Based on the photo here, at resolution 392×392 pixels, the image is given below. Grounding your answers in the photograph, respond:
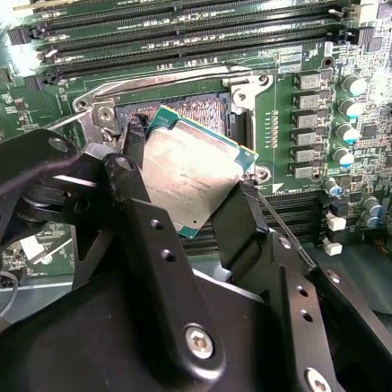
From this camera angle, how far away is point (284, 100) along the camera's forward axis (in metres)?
0.19

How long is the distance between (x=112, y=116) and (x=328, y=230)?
0.477 ft

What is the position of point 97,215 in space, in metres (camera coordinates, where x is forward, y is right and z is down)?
(0.112, -0.032, 0.006)

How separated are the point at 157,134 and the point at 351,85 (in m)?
0.11

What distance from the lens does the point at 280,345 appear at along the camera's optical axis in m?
0.08

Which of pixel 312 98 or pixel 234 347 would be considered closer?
pixel 234 347

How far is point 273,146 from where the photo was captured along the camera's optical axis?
203 mm

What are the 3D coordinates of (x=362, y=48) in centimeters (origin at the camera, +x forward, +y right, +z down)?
(17.9, 8.1, -7.2)

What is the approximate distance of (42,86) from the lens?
0.17m

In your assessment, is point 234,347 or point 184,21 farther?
point 184,21

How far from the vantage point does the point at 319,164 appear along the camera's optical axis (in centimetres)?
21.3

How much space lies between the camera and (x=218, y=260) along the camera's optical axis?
0.814 ft

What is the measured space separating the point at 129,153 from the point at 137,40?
67 mm

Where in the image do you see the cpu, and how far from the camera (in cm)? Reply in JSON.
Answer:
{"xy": [189, 178], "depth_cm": 14.5}

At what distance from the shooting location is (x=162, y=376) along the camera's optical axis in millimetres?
62

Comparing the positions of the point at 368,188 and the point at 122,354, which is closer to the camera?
the point at 122,354

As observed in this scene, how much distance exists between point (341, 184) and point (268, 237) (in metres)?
0.12

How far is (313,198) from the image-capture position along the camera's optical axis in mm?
224
